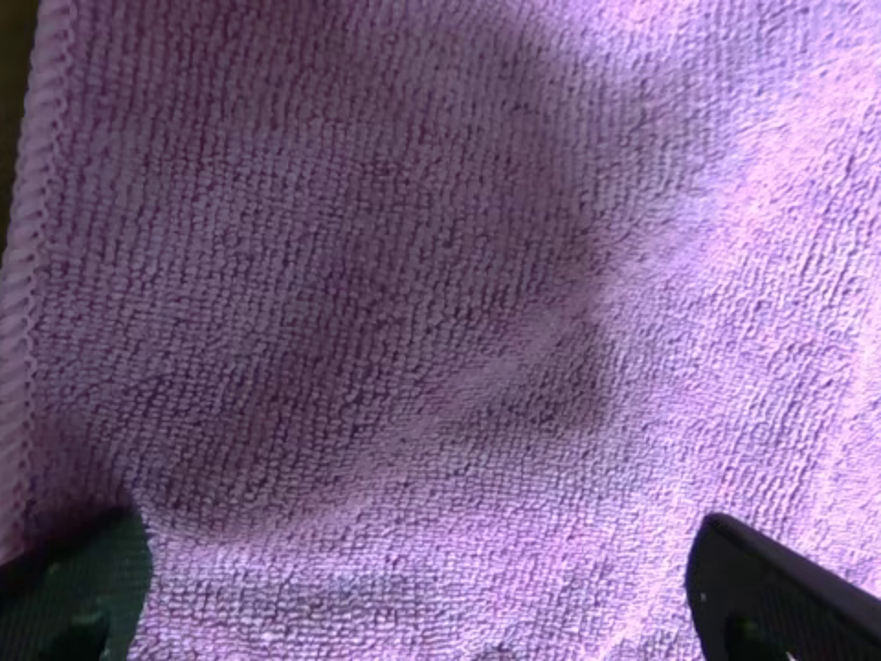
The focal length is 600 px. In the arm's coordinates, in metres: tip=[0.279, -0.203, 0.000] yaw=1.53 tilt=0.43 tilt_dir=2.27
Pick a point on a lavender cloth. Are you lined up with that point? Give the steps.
Lavender cloth: pixel (498, 281)
Spot straight below the gripper: (375, 495)
Offset right in the picture ≈ 0.023 m
Offset up in the picture ≈ 0.040 m
Picture right, in the arm's axes = (cos(yaw), sin(yaw)) = (cos(1.53), sin(1.53)) = (0.041, 0.999)
Picture up, in the arm's axes = (-sin(yaw), cos(yaw)) = (-0.999, 0.041)
Move = offset right × picture right + offset up × picture up = 0.023 × (0.041, 0.999) + 0.040 × (-0.999, 0.041) = (-0.039, 0.025) m
Goal = tip + move = (0.279, -0.203) + (-0.039, 0.025) = (0.240, -0.178) m
Length of the move = √((-0.039)² + 0.025²) = 0.046 m
Lined up (within 0.02 m)? 0.046 ≥ 0.02, so no
